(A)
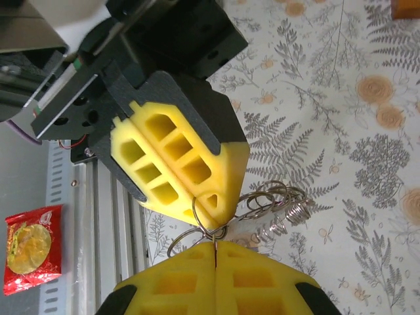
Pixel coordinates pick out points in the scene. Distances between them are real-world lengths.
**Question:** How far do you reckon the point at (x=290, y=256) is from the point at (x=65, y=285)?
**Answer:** 283 millimetres.

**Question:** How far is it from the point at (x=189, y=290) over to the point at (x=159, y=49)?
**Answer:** 98 millimetres.

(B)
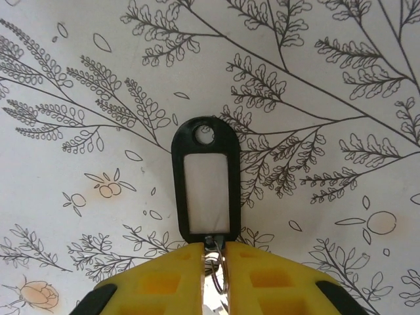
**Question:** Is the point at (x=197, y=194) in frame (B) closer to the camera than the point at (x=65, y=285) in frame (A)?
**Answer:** Yes.

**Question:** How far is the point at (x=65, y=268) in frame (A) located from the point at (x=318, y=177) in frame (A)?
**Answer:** 339 millimetres.

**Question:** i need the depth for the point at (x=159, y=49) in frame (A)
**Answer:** 115 millimetres.

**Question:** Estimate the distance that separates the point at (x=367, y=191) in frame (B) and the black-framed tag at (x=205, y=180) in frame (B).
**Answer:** 53 millimetres.

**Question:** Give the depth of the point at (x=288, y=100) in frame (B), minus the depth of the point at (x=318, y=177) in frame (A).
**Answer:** -219 millimetres.

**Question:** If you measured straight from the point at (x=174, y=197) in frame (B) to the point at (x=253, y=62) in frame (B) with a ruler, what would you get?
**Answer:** 52 millimetres.

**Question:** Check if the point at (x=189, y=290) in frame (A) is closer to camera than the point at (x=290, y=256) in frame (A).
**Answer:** Yes.

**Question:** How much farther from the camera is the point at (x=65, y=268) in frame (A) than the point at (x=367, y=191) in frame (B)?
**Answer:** 248 millimetres.

